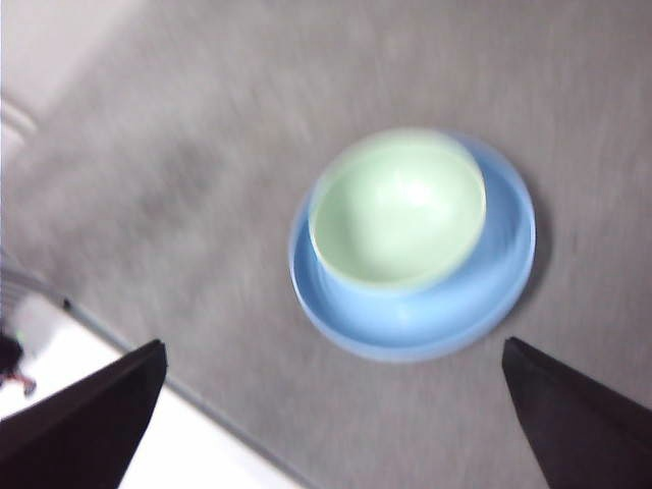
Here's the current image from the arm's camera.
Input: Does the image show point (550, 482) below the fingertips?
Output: yes
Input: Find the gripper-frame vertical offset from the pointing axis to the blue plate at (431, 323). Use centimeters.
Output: down: 11.4cm
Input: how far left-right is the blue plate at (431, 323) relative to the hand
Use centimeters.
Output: right: 7.5cm
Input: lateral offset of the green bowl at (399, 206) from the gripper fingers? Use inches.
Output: right: 2.2in
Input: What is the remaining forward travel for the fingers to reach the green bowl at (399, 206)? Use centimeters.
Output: 27.9cm
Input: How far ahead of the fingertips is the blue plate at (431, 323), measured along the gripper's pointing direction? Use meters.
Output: 0.204m
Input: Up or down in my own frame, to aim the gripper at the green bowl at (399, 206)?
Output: down
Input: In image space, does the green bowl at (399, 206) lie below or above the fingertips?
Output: above
